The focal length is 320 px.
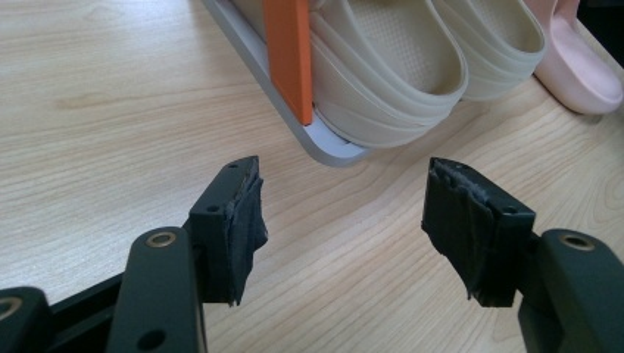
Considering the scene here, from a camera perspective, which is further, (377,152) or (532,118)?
(532,118)

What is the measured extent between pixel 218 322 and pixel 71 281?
0.205ft

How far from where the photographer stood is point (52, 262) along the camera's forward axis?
0.13 m

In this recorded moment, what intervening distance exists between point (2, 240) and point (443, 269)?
0.724 ft

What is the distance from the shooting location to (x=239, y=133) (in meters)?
0.19

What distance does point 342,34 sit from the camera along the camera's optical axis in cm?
16.7

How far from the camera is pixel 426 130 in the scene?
188 millimetres

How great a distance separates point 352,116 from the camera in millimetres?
183

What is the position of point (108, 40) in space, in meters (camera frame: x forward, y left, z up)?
(0.183, 0.118, 0.079)

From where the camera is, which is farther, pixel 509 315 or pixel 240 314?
pixel 509 315

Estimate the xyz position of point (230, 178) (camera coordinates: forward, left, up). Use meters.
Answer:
(0.090, 0.023, -0.001)

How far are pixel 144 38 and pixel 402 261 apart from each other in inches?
8.08

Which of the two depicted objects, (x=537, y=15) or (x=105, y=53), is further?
(x=537, y=15)

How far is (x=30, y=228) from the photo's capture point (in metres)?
0.13

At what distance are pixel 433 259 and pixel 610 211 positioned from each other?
21.9 cm

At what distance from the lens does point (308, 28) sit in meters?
0.16

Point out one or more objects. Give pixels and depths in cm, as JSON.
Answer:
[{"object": "beige slippers", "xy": [383, 66], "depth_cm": 16.1}]

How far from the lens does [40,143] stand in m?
0.15
